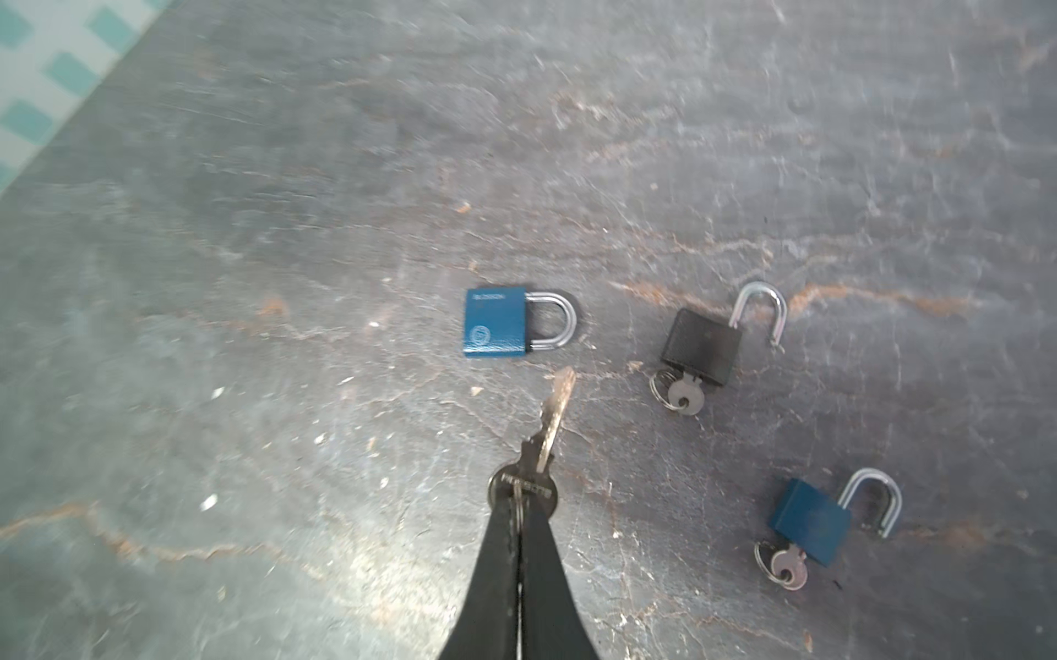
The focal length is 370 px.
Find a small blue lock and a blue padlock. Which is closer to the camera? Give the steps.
Small blue lock: pixel (812, 521), depth ≈ 16.3 cm
Blue padlock: pixel (493, 328), depth ≈ 20.4 cm
Comparison: 16.3 < 20.4
Closer to the camera: small blue lock
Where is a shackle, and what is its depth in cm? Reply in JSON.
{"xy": [867, 473], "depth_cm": 16.8}
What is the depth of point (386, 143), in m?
0.270
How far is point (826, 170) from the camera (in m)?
0.216
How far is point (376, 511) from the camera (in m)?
0.200
